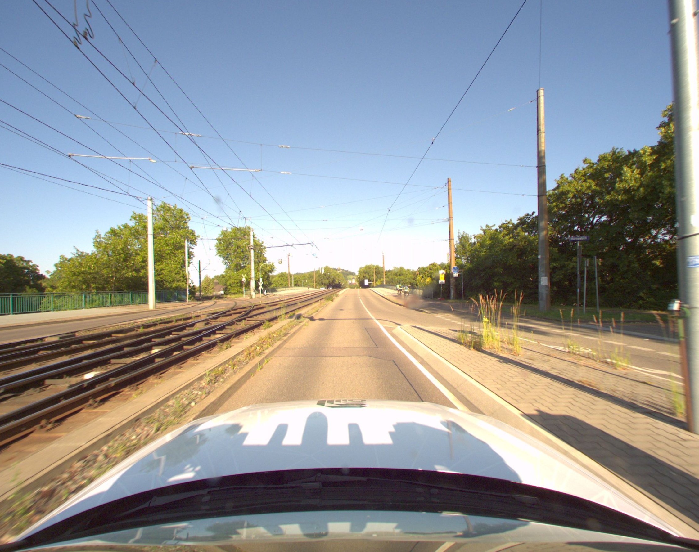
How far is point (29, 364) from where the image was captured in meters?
5.86

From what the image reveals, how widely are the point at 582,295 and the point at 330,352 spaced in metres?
21.3

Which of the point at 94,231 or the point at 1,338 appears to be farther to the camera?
the point at 94,231

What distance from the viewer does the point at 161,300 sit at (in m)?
33.4

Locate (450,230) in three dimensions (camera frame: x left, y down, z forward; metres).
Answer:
(-9.53, -4.25, 29.24)

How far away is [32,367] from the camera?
5866mm

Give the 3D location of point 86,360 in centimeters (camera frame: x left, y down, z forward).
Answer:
(545, 172, 592)

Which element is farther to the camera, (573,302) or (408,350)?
(573,302)

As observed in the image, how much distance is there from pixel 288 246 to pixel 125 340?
33330mm

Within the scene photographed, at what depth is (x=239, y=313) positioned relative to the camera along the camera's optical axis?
18107 millimetres

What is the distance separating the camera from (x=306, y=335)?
10022mm

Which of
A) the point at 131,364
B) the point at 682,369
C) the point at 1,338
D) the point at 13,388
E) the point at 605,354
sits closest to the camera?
the point at 682,369

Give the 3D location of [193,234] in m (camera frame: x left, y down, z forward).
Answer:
(24.70, -6.43, 46.51)

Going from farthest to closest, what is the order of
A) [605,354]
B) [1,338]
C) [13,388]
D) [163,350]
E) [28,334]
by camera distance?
[28,334] > [1,338] > [163,350] > [605,354] > [13,388]

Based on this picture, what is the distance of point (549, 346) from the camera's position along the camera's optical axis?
22.9 feet

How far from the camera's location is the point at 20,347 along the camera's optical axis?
7.81 metres

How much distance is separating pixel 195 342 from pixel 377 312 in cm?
1295

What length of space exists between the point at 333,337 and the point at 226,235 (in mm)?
57763

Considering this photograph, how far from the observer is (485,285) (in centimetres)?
2585

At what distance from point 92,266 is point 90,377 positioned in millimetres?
24894

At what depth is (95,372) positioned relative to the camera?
543 centimetres

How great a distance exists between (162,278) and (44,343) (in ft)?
105

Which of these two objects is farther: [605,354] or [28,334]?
[28,334]
